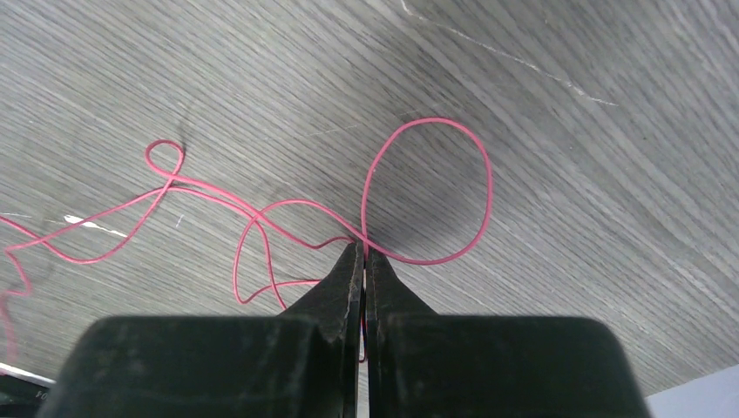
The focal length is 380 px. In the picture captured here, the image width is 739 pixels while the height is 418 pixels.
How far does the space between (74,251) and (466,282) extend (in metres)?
0.171

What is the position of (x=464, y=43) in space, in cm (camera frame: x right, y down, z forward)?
(2.6, -4.7, 10.6)

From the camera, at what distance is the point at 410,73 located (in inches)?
4.39

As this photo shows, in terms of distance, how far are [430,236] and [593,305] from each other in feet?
0.281

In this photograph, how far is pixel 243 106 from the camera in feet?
0.393

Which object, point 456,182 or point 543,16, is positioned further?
point 456,182

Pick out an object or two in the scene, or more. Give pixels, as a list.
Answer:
- red cable [427,120]

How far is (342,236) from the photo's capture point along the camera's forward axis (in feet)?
0.494

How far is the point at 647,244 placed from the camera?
146 millimetres

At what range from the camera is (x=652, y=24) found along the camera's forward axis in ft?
0.331

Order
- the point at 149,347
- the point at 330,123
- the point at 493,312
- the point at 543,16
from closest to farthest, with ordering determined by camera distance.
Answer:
the point at 149,347 → the point at 543,16 → the point at 330,123 → the point at 493,312

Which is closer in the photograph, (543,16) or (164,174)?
(543,16)

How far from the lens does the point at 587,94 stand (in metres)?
0.113

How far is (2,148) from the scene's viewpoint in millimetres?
132

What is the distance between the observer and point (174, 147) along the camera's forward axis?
12.9 cm

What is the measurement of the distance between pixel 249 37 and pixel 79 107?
2.54 inches

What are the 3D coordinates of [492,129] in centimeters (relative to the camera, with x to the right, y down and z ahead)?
(3.9, -2.6, 12.1)

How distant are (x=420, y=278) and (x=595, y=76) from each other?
0.320 feet
